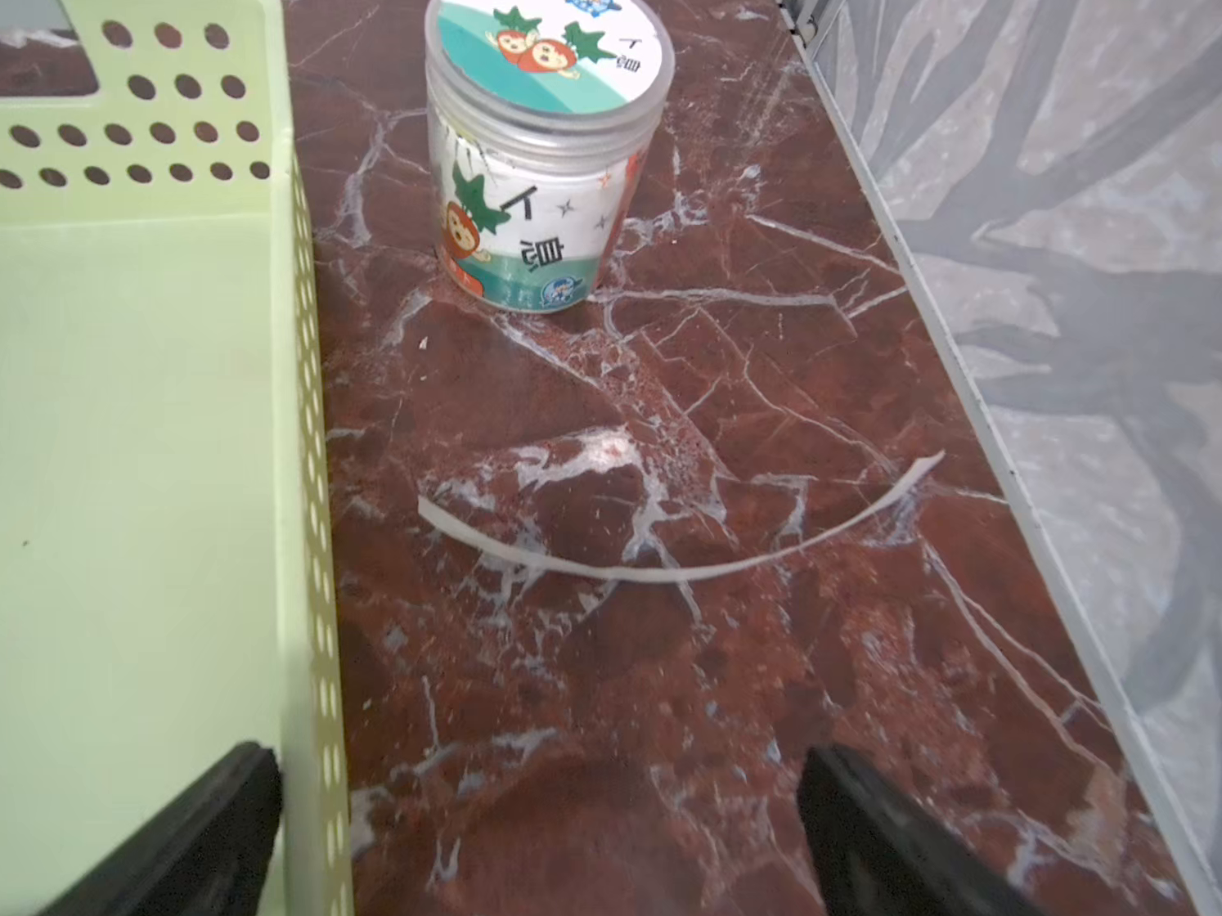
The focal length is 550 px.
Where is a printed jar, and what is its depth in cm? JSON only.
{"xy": [541, 153], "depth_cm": 17.5}
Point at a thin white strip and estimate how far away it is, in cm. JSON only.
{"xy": [672, 576], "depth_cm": 20.6}
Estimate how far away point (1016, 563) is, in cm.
22.9
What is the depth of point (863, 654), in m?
0.204
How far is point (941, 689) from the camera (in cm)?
20.3
